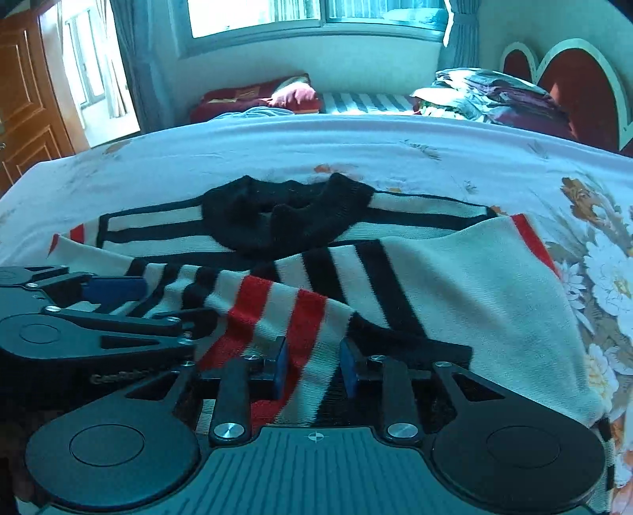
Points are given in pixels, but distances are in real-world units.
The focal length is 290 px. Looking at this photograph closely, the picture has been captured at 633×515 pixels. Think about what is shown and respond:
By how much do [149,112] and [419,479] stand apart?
1944mm

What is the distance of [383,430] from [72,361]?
97mm

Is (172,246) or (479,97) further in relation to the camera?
(479,97)

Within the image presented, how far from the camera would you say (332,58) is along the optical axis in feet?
4.473

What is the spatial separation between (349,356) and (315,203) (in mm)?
168

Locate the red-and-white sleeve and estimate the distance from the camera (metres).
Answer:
(285, 312), 0.171 metres

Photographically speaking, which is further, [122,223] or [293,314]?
[122,223]

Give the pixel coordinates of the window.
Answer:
[307, 16]

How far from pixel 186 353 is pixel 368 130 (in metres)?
0.366

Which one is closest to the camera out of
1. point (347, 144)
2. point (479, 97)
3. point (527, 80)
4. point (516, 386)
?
point (516, 386)

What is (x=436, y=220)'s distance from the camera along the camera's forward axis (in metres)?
0.233

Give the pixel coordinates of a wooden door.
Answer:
(23, 99)

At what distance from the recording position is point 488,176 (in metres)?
0.291

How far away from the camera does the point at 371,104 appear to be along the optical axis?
1.300 metres

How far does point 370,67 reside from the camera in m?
1.390

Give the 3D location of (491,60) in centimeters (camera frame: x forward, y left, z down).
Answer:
(122.6, -108.3, -132.3)

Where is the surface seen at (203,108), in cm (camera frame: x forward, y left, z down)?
(115.0, 53.0, -77.0)

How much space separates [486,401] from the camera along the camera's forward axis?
0.061 metres

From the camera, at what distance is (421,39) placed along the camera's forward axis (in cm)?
125.2

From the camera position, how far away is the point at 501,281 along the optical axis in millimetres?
172
